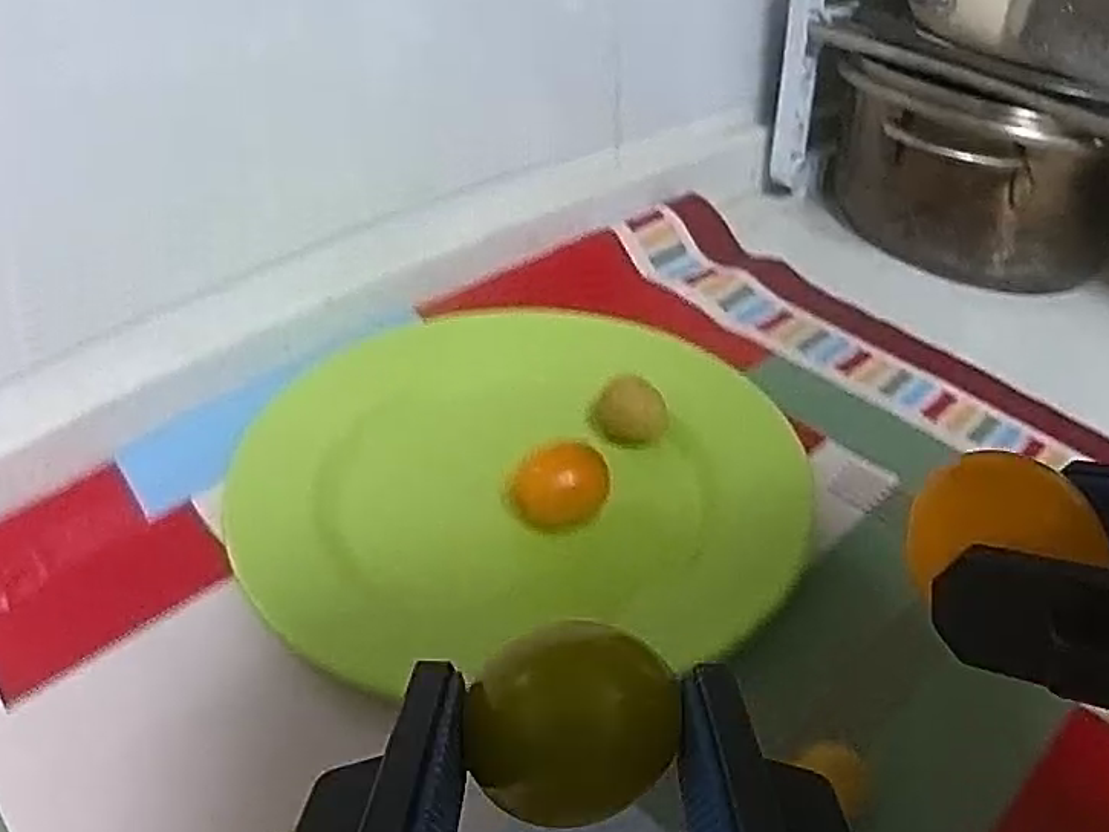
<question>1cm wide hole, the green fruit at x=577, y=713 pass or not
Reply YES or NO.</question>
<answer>NO</answer>
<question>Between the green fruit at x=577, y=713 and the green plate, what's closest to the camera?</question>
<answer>green fruit</answer>
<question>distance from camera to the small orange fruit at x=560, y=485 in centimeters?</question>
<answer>33.1</answer>
